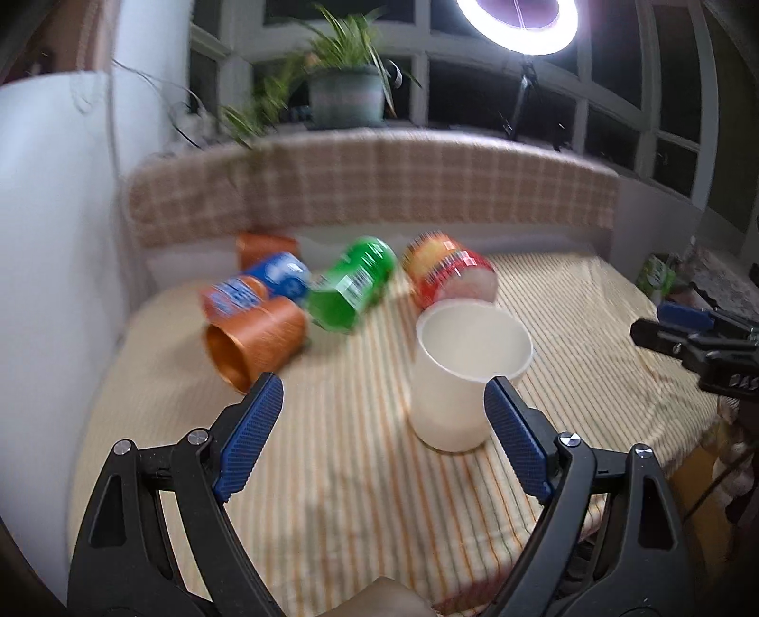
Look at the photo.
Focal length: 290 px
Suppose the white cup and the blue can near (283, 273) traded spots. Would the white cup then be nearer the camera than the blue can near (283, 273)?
no

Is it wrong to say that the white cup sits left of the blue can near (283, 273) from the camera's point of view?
yes

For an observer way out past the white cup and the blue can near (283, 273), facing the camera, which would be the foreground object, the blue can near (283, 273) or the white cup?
the blue can

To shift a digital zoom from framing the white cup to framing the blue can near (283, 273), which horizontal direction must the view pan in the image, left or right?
left

